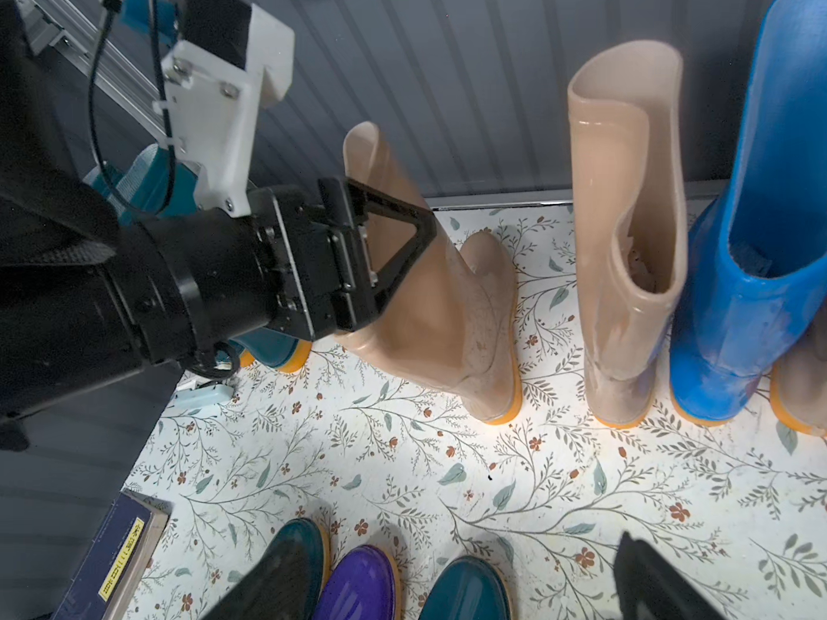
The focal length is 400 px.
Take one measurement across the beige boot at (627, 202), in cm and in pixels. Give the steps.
Physical size ≈ 27.6 cm
Endpoints: (624, 44), (633, 424)
Apparent size = √((633 - 624)² + (424 - 44)²) = 380 px
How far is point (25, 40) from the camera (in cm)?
10.6
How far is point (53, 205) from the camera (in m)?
0.117
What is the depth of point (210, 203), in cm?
18.8
